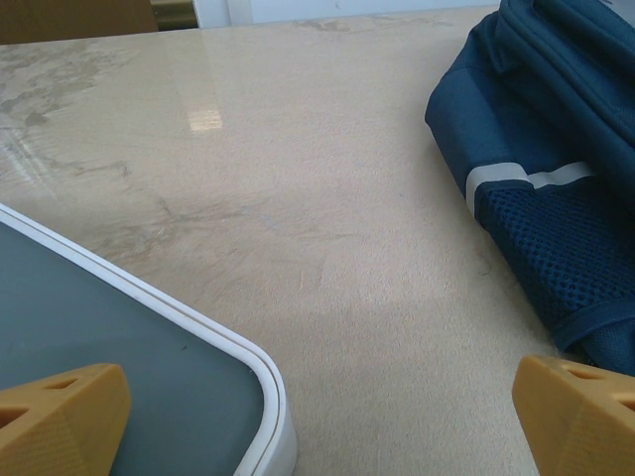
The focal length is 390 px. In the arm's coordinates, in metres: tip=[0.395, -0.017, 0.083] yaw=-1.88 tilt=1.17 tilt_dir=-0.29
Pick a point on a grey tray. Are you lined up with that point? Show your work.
Grey tray: pixel (98, 327)
Spot straight below the gripper: (320, 443)
Error right in the image ≈ -0.064 m
Error up in the image ≈ 0.017 m
Image right, in the arm's axes = (cos(yaw), sin(yaw)) = (cos(-1.88), sin(-1.88)) = (-0.304, -0.953)
Image up, in the arm's axes = (-sin(yaw), cos(yaw)) = (0.953, -0.304)
Move = error right · image right + error up · image up = -0.064 · (-0.304, -0.953) + 0.017 · (0.953, -0.304) = (0.036, 0.056) m
Target = tip + move = (0.395, -0.017) + (0.036, 0.056) = (0.431, 0.039) m
Length of the move = √(0.036² + 0.056²) = 0.067 m
Lined up (within 0.02 m)? 0.067 ≥ 0.02, so no
